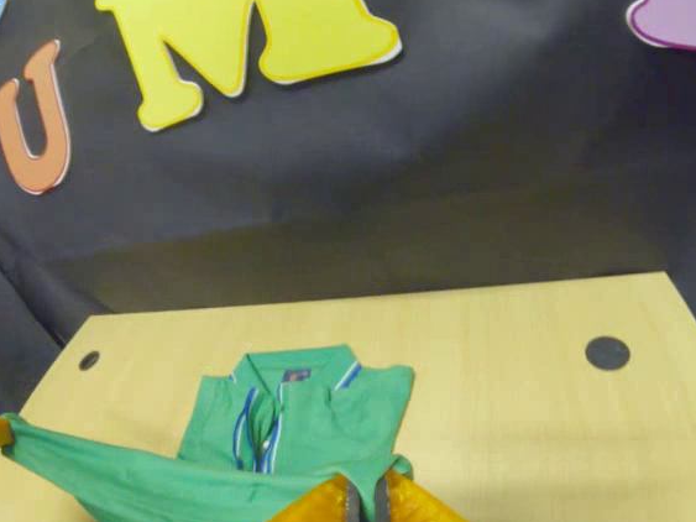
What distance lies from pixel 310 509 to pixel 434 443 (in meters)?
0.28

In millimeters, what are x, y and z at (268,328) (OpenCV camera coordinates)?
(-117, 110, 564)

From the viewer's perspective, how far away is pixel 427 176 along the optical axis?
40.1cm

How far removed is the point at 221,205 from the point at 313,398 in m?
0.29

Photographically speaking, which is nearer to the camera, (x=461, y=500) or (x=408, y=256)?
(x=461, y=500)

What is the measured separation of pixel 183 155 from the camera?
17.79 inches

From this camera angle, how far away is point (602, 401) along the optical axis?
31.5 centimetres

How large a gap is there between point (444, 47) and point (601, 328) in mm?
391

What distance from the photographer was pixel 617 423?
286 mm

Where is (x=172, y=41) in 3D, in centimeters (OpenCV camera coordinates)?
(-20.6, -29.5, 35.8)

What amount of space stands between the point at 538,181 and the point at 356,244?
0.23 meters

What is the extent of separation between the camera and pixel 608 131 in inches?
12.22

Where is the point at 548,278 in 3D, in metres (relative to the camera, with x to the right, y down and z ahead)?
(0.269, 0.022, 0.484)

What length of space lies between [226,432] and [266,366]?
0.12 metres

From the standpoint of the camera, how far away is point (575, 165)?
1.149 feet

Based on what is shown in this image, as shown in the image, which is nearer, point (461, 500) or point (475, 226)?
point (461, 500)

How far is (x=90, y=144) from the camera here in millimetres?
473

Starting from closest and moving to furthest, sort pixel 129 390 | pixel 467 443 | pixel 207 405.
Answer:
pixel 467 443
pixel 207 405
pixel 129 390

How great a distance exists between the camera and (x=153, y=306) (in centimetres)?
68.2

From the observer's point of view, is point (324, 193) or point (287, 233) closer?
point (324, 193)

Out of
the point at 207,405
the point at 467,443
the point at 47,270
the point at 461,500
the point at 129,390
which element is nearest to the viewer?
the point at 461,500

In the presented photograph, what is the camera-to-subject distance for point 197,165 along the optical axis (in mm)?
455

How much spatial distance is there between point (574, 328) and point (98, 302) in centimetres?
87.1
